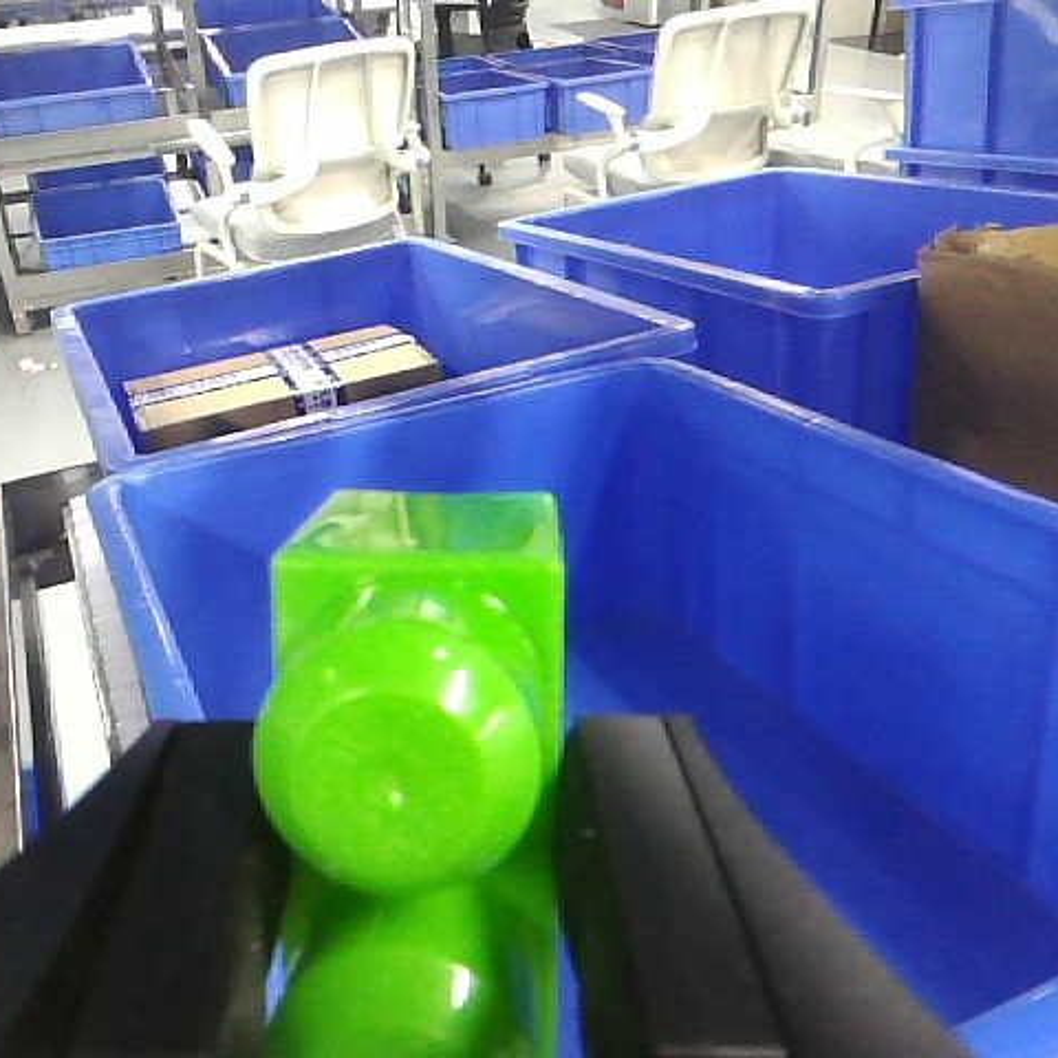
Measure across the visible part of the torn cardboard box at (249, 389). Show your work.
Physical size ~ 25.6 cm
Endpoints: (135, 418), (421, 346)
Size in the image = sqrt((421 - 135)**2 + (418 - 346)**2) = 295 px
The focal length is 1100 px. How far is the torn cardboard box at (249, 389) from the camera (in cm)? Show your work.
Distance from the camera = focal length * physical size / size in the image = 1100 * 25.6 / 295 = 95.5 cm
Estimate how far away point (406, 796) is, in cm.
9.3
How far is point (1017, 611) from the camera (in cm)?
41.6
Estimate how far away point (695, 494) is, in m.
0.598
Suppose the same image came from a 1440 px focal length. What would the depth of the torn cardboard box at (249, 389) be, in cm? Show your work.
Distance from the camera = focal length * physical size / size in the image = 1440 * 25.6 / 295 = 125.0 cm
